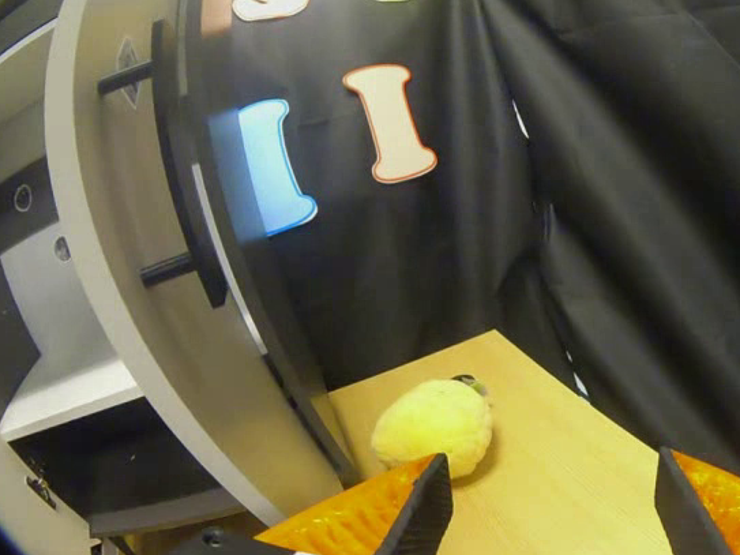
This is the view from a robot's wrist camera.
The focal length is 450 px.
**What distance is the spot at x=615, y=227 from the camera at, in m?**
0.735 metres

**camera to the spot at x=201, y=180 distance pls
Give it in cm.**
36.4 centimetres

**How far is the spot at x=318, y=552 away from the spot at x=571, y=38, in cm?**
96.1 centimetres

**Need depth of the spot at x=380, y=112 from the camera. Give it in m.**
0.886 metres

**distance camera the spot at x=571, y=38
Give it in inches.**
27.4 inches

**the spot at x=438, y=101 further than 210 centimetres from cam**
No

